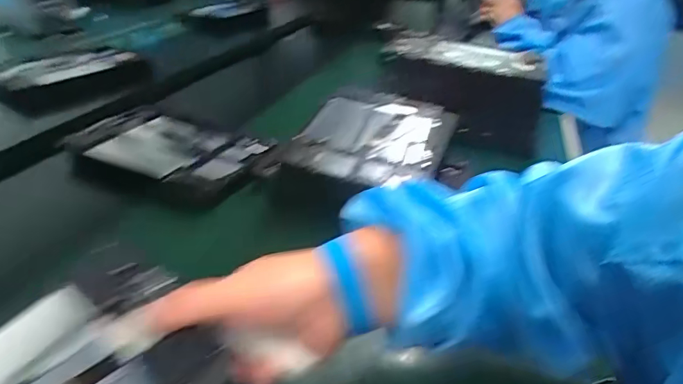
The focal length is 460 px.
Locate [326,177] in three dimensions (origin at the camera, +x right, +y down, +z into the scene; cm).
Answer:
(-1.5, -1.4, 46.0)

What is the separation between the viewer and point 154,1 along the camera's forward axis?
5.351 feet

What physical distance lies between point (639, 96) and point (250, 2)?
104.2 cm

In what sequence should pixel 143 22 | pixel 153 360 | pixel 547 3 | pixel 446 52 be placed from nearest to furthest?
pixel 153 360, pixel 446 52, pixel 547 3, pixel 143 22

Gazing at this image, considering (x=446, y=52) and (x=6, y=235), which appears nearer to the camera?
(x=6, y=235)

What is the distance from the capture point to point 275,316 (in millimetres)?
269

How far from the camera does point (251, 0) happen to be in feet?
4.511

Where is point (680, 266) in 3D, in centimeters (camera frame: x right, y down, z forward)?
(15.2, 3.3, 20.6)

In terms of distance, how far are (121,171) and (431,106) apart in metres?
0.407

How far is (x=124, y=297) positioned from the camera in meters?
0.293

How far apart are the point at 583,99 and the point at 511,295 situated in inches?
28.55

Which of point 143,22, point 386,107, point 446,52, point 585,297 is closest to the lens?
point 585,297

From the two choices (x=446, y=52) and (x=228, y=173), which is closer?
(x=228, y=173)

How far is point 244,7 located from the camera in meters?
1.326

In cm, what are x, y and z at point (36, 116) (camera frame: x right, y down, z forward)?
(-55.1, -13.6, 83.0)

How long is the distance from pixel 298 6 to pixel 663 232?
4.842 feet

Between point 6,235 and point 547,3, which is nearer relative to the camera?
point 6,235

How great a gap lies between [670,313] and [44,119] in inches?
37.47

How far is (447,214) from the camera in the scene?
282 millimetres

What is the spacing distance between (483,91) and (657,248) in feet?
1.565

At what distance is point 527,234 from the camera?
279mm

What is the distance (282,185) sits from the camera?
0.477m

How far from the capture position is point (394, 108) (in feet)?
2.050
